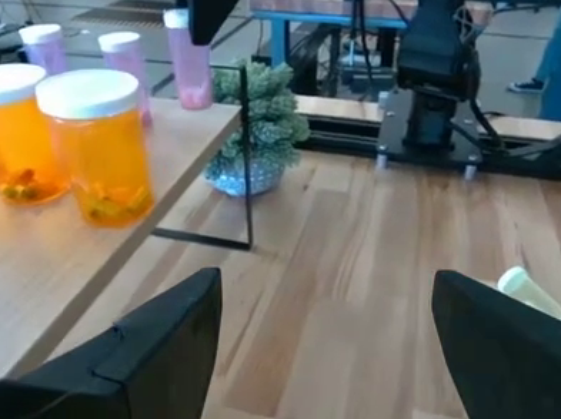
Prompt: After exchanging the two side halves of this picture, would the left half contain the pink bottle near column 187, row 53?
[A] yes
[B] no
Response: [B] no

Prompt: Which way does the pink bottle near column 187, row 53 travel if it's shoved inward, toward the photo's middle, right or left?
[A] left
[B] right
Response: [B] right

